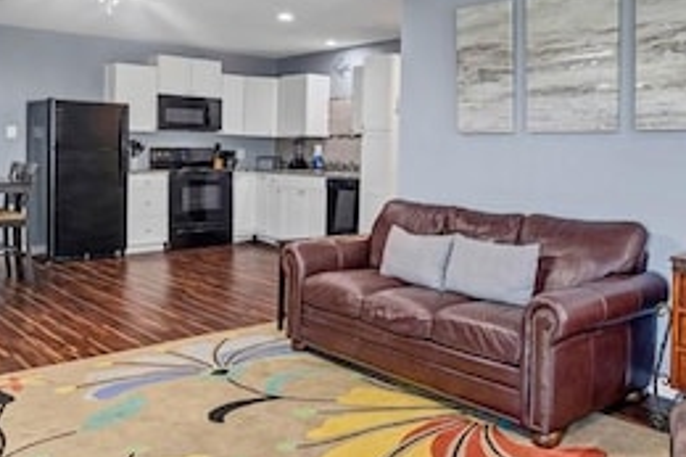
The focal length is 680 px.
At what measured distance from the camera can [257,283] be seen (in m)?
6.41

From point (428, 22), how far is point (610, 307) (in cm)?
262

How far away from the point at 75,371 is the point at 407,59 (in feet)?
9.22

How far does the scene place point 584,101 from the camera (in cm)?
357

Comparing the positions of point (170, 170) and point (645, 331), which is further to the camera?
point (170, 170)

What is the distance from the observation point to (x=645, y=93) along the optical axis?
3257 millimetres

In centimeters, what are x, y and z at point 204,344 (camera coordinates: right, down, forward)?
(-78, 68, 451)

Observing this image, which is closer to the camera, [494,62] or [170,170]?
[494,62]

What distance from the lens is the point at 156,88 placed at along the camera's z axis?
8.40m

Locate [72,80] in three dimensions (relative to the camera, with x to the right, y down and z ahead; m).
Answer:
(-2.92, -1.72, 8.33)

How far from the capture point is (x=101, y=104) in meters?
7.68

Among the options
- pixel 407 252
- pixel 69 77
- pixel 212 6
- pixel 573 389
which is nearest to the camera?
pixel 573 389

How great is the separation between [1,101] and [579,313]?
23.5 feet

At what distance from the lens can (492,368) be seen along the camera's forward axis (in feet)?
9.70

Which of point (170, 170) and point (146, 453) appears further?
point (170, 170)

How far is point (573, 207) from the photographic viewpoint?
374cm

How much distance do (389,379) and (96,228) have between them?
5.03 metres

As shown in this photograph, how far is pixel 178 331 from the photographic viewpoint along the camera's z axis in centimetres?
486

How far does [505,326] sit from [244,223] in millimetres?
6304

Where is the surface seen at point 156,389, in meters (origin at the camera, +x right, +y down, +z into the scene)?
(-0.86, 0.77, 3.74)

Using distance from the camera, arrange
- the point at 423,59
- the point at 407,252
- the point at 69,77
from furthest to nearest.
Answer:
the point at 69,77
the point at 423,59
the point at 407,252

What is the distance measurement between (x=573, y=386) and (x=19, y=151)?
7.13 m

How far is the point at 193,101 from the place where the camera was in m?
8.63
